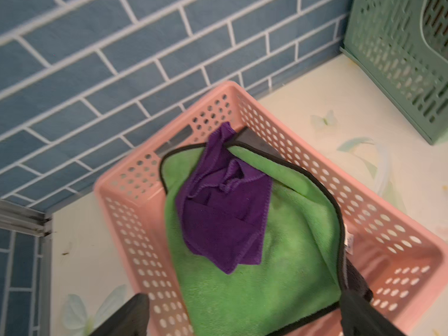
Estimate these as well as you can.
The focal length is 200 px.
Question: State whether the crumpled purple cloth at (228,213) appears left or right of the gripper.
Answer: left

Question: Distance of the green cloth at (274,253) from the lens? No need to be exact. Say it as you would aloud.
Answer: twenty-six centimetres

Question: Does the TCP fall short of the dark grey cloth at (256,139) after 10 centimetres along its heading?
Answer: yes

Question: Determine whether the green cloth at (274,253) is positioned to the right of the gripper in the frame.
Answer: yes

